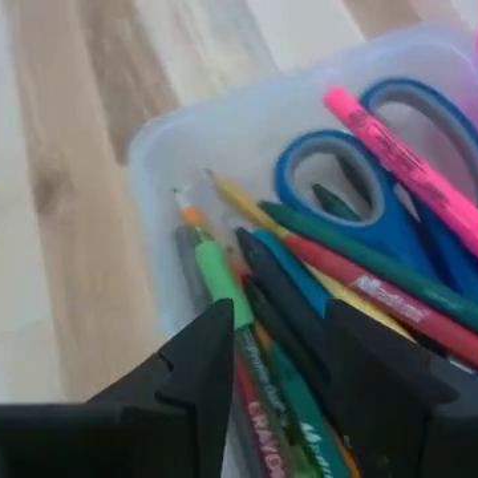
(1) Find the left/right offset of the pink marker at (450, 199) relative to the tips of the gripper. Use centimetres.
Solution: right by 5.8 centimeters
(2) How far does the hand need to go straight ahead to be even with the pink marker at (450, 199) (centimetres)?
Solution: about 4.0 centimeters
